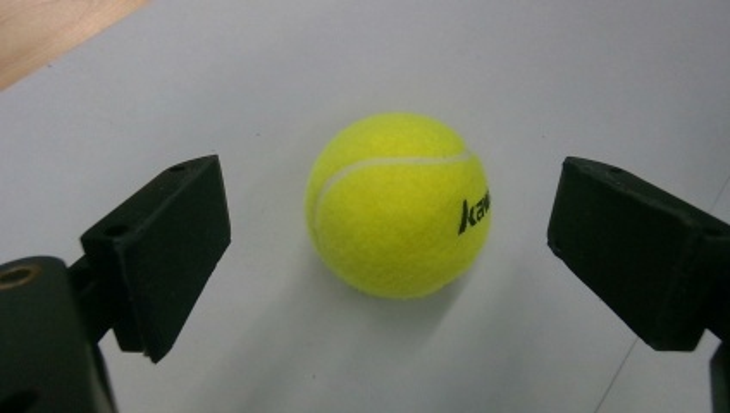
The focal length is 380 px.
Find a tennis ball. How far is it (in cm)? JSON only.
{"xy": [396, 202], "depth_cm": 10.7}
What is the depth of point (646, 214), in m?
0.069
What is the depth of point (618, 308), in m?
0.076
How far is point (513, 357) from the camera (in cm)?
15.3
